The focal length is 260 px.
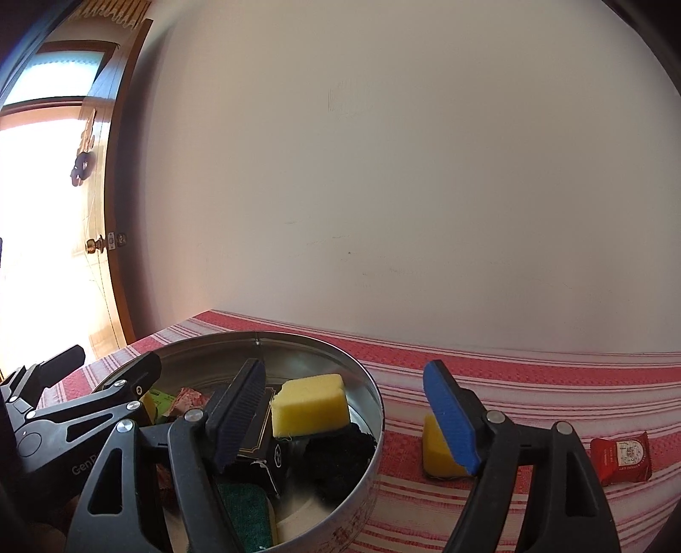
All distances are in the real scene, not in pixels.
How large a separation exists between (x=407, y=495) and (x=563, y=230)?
1.246ft

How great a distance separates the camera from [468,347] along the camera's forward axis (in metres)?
0.377

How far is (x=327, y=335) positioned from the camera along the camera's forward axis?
0.454 metres

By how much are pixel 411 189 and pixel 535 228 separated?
7.48 inches

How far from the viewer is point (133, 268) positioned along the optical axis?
0.727 m

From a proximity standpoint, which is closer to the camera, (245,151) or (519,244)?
(519,244)

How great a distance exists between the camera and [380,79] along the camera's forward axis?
310 millimetres

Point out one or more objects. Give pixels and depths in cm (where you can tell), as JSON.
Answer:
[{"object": "green scourer", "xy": [246, 511]}, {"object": "smaller yellow sponge", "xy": [310, 403], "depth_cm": 16.3}, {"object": "round metal tin", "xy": [370, 408]}, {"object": "black scourer", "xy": [340, 460]}, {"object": "red packet", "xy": [623, 458]}]

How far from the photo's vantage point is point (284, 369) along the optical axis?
256 mm

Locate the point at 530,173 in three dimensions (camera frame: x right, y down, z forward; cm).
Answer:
(26.2, -16.6, 27.1)

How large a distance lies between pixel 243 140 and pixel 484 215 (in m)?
0.461

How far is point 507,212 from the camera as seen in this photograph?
0.994ft

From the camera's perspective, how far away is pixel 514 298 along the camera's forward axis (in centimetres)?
32.9

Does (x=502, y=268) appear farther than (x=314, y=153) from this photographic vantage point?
No

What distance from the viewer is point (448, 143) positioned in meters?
0.307

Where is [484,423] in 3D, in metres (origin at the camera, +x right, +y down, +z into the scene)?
(0.045, 0.042, 0.068)

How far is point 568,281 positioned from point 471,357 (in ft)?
0.636

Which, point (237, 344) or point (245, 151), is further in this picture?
point (245, 151)
